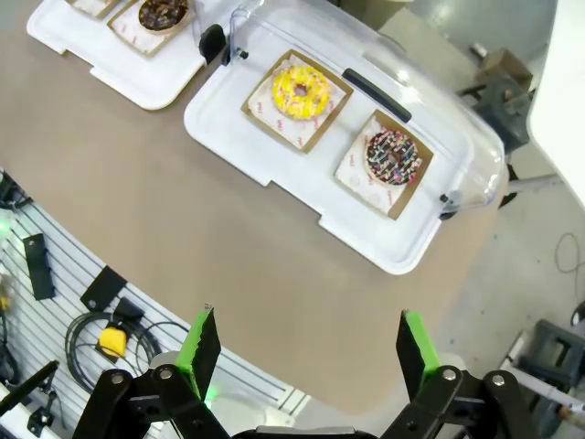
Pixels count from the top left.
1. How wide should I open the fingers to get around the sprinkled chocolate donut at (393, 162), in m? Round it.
0.09
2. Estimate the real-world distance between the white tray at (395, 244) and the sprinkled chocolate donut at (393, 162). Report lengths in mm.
141
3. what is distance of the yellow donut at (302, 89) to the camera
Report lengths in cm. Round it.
52
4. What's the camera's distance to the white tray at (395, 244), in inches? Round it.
22
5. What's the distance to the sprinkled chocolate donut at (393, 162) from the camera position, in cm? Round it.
53
